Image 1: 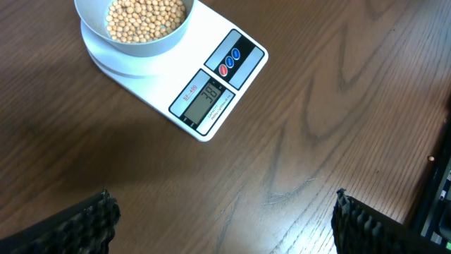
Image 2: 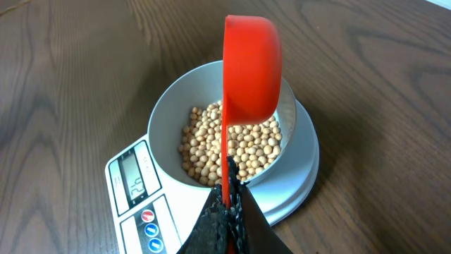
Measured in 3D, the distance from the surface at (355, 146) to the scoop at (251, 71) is 6.9 in.
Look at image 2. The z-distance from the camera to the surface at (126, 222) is 8.8 in.
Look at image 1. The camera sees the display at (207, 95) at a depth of 11.1 in.
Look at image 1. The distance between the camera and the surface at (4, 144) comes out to 10.2 in.
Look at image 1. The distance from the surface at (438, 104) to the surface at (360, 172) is 6.8 in.
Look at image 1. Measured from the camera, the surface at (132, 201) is 10.3 in away.
